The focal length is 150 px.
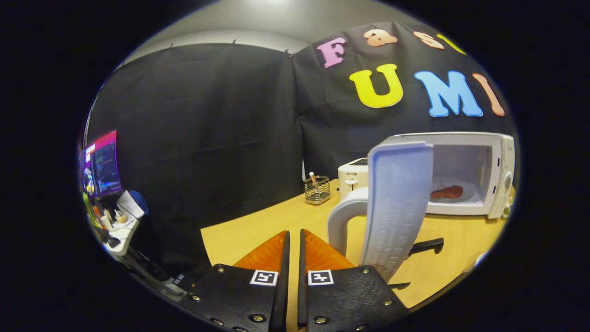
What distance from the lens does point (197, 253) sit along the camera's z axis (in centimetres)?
68.8

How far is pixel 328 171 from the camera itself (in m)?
0.96

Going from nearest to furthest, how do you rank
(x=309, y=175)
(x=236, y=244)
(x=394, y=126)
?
(x=236, y=244) < (x=394, y=126) < (x=309, y=175)

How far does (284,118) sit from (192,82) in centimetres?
70.8

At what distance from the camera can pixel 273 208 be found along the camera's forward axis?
621 mm

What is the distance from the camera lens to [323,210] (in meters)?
0.49

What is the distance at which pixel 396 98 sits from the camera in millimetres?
559

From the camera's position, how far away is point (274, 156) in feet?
3.12

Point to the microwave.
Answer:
(500, 177)

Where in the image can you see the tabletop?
[286, 216]

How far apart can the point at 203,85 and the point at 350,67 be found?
3.015 feet

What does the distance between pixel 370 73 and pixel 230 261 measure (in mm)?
1114

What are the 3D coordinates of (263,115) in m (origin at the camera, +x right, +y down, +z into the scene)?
(-0.230, -0.417, 0.892)

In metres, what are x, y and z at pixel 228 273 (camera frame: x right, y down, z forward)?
(-0.041, 0.068, 0.061)

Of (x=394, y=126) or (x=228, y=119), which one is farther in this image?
(x=228, y=119)

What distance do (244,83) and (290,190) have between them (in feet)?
2.97

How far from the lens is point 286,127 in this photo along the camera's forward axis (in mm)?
974

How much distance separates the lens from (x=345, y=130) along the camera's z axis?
0.82 metres

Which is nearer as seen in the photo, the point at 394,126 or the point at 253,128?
the point at 394,126
